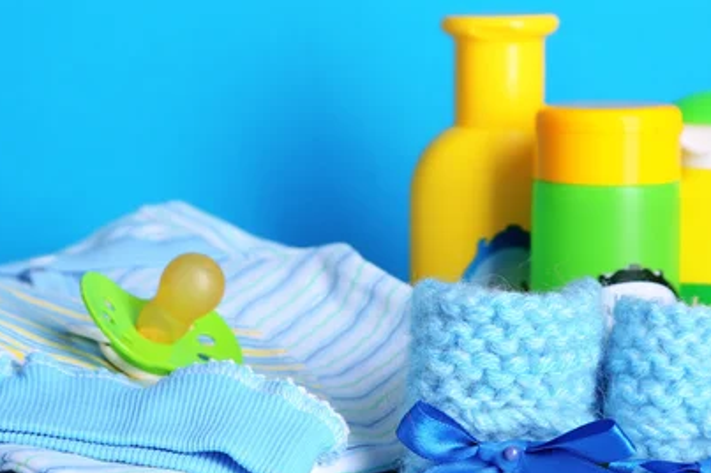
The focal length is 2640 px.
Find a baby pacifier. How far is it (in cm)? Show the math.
Position in the image: (163, 318)
Opposite edges: (92, 318), (221, 318)
Apparent size = 221 - 92 = 129 px
Actual size ≈ 4.0 cm
Depth = focal length × actual size / apparent size = 2640 × 4.0 / 129 = 81.9 cm
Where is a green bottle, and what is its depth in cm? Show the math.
Position in the image: (607, 196)
Opposite edges: (604, 283), (614, 106)
Apparent size = √((614 - 604)² + (283 - 106)²) = 177 px
Actual size ≈ 5.4 cm
Depth = focal length × actual size / apparent size = 2640 × 5.4 / 177 = 80.5 cm
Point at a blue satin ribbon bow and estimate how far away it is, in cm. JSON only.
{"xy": [519, 461], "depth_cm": 72.9}
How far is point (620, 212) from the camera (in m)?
0.81
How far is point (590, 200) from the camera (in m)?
0.81
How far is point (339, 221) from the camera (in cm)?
109.1
